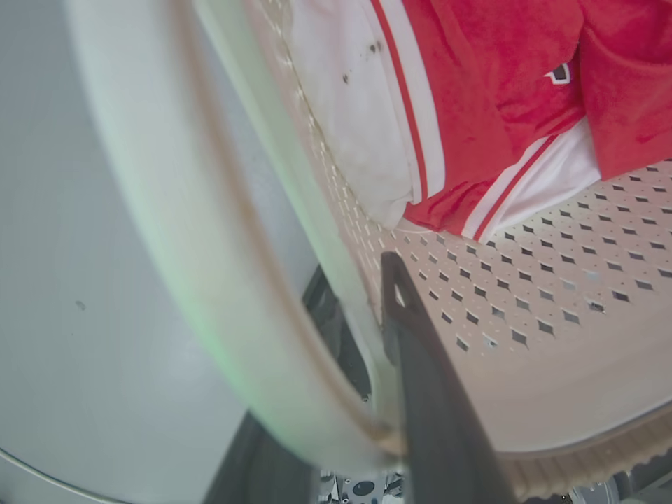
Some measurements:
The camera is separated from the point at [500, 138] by 19.0 cm.
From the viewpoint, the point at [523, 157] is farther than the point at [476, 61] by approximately 3.7 cm.
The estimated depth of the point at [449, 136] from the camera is 19.7 cm.
